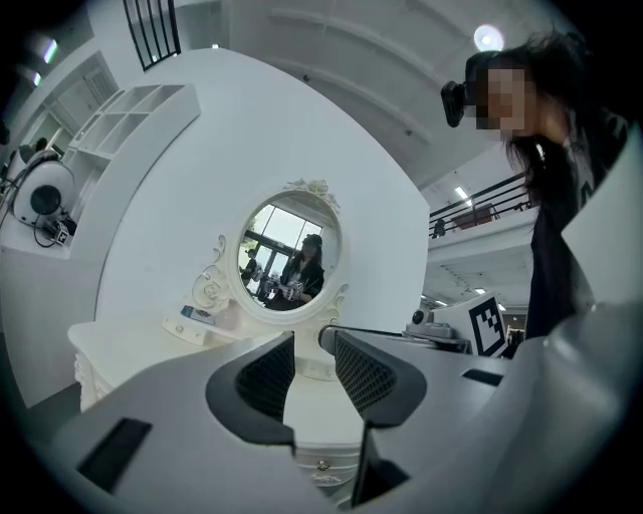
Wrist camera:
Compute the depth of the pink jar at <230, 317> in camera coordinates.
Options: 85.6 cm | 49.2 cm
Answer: 49.2 cm
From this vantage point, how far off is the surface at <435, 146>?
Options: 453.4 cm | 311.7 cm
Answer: 311.7 cm
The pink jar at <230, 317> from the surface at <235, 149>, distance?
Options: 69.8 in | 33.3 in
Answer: 33.3 in
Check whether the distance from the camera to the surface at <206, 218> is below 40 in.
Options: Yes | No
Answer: Yes
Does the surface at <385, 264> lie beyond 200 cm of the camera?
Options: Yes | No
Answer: No
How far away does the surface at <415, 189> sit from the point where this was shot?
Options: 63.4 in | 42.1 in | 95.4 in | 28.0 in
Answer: 42.1 in
